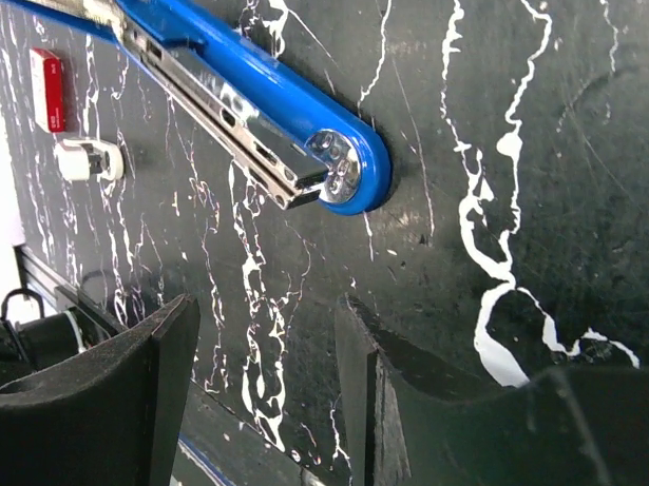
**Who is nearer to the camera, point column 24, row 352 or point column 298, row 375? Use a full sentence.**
Of point column 24, row 352 and point column 298, row 375, the camera is closer to point column 298, row 375.

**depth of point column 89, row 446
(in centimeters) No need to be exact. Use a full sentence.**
In this image, the depth of point column 89, row 446 is roughly 6cm.

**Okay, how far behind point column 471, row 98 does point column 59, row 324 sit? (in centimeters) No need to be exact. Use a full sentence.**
Point column 59, row 324 sits deeper in the scene than point column 471, row 98, by 33cm.

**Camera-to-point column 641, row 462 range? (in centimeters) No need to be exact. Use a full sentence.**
Relative to the camera, point column 641, row 462 sits at a depth of 3cm.

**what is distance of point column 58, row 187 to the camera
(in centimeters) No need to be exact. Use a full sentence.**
From the viewpoint of this photo, point column 58, row 187 is 48cm away.

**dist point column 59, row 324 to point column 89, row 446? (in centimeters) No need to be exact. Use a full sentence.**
Point column 89, row 446 lies at a distance from point column 59, row 324 of about 49cm.

